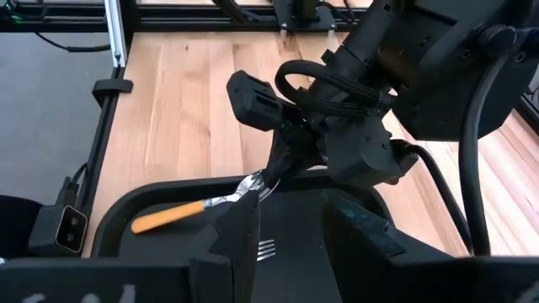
### To close the horizontal gap between the handle at (150, 221) and the gripper by moving only the handle at (150, 221), should it be shifted left or right?
Right

### Between the fork at (266, 245) and the handle at (150, 221), which has the larger pixel column number, counting from the image's left edge: the fork at (266, 245) or the handle at (150, 221)?
The fork

